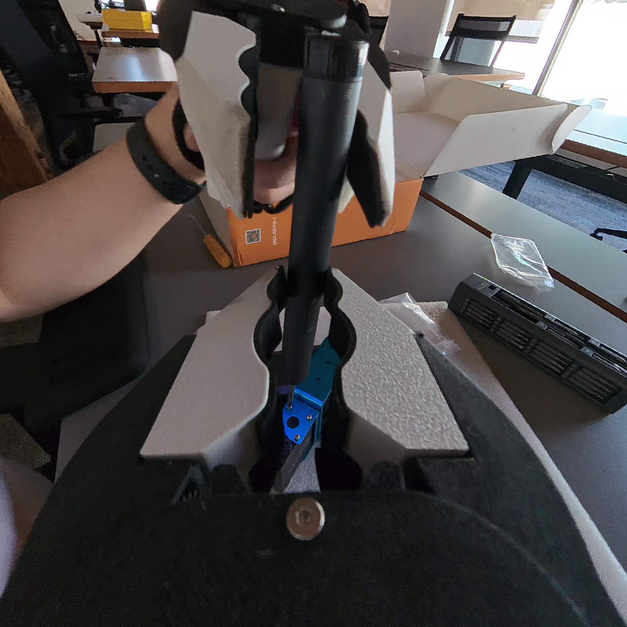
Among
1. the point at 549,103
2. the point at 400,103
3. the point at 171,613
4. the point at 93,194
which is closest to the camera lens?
the point at 171,613

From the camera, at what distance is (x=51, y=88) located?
1372 mm

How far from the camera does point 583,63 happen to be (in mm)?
2668

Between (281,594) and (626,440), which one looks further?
(626,440)

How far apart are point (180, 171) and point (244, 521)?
24.5 centimetres

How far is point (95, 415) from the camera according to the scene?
0.842ft

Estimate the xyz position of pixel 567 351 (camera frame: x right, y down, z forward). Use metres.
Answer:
(0.231, 0.033, 0.291)

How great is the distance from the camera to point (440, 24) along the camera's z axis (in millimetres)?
3369

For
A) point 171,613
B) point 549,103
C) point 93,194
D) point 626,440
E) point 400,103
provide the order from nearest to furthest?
point 171,613 < point 93,194 < point 626,440 < point 549,103 < point 400,103

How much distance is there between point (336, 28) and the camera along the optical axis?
0.144m

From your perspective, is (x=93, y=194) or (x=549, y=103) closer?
(x=93, y=194)

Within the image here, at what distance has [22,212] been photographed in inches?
9.74

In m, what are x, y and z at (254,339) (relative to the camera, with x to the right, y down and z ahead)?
(-0.018, 0.007, 0.094)

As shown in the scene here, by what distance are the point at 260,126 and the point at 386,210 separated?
10.5 cm

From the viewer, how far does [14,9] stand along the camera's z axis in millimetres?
1273

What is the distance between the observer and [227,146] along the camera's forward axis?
8.6 cm

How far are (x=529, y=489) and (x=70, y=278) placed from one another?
34.1 cm

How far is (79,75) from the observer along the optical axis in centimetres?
250.2

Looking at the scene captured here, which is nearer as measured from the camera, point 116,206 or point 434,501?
point 434,501

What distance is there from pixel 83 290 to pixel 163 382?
0.283m

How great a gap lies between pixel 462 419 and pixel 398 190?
42.2 cm

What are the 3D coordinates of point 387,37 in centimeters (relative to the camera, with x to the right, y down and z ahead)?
(97.0, -366.9, 399.9)
